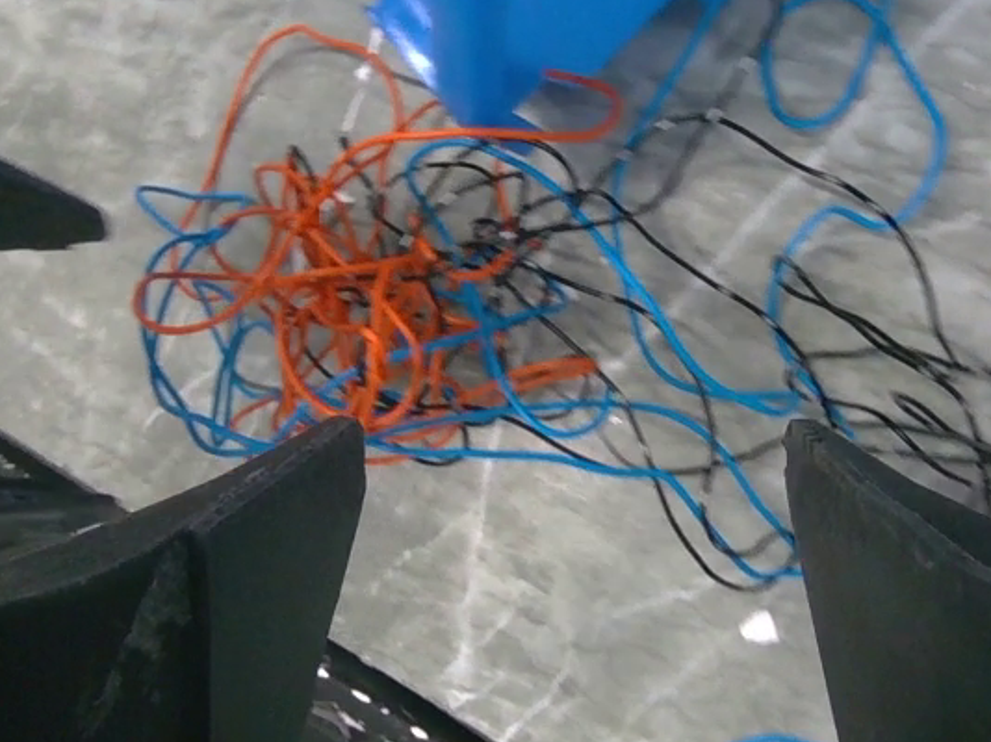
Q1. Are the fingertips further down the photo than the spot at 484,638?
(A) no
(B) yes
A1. A

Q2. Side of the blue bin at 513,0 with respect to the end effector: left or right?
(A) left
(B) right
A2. A

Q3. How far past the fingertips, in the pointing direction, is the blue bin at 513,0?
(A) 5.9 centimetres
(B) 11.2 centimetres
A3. A

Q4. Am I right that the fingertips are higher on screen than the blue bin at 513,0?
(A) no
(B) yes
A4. A

